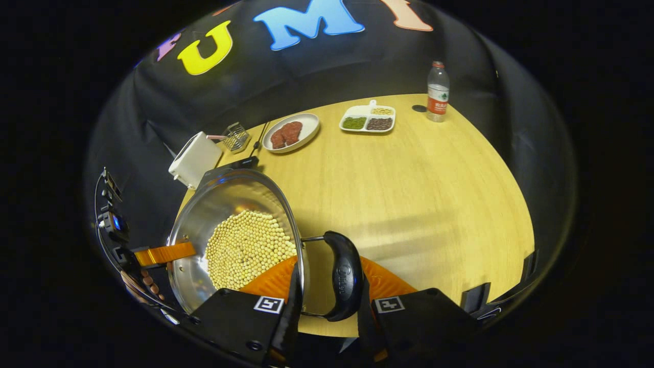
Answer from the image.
measured depth of the spot at (220,222) (inches) = 9.2
depth at the spot at (416,191) (inches) = 11.2
Distance (the spot at (382,94), the spot at (325,84)) (inches) = 9.4
camera depth of the spot at (286,280) (inches) = 3.6
closer: the spot at (325,84) or the spot at (405,238) = spot at (405,238)
